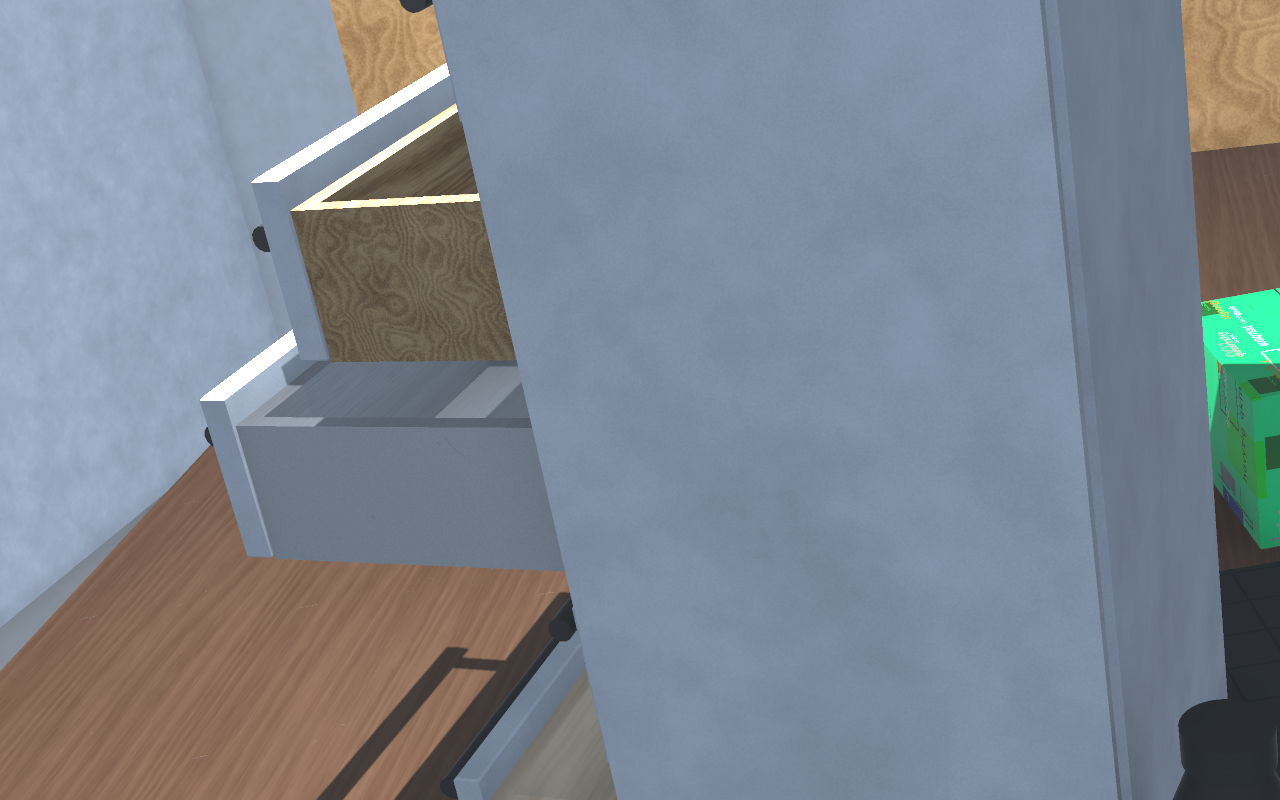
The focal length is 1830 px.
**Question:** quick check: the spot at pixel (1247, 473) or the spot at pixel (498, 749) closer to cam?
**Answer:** The spot at pixel (498, 749)

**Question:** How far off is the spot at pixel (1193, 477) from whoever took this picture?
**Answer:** 0.750 m

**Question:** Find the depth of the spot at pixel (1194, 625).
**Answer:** 0.752 m

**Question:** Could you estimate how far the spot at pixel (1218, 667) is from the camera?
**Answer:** 0.820 m

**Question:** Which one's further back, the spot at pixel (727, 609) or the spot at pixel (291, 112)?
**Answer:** The spot at pixel (291, 112)

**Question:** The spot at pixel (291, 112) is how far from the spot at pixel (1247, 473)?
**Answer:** 3.098 m

